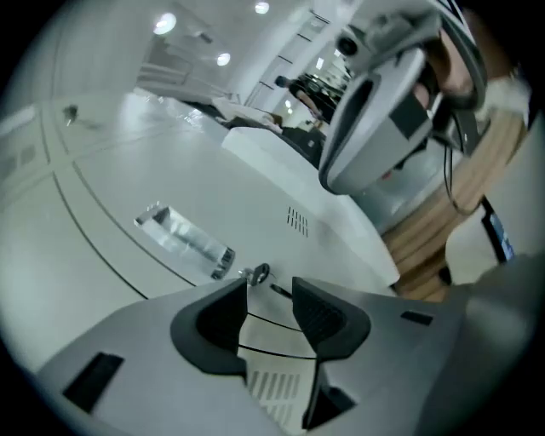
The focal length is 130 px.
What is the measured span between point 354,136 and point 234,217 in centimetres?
16.5

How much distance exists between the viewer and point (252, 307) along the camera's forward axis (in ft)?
0.381

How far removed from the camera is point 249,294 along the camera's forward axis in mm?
124

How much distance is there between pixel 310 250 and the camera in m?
0.248

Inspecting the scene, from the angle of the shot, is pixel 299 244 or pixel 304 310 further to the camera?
pixel 299 244

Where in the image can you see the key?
(257, 275)

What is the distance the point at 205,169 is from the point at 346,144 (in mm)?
221

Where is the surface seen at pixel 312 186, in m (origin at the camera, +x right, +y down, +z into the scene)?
(0.113, -0.087, 0.355)

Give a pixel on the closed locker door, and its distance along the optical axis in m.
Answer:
(255, 197), 0.247 m

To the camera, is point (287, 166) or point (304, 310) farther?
point (287, 166)

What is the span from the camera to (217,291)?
0.078 m

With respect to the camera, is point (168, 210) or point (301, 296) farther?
point (168, 210)

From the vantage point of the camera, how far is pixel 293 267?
190mm

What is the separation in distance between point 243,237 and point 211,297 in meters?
0.103

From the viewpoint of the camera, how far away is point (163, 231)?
0.350ft

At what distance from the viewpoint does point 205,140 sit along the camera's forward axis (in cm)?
27.2

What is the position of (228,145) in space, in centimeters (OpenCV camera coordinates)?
(-11.4, -18.7, 30.4)

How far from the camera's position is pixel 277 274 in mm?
164

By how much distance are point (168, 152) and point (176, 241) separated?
17.1 centimetres
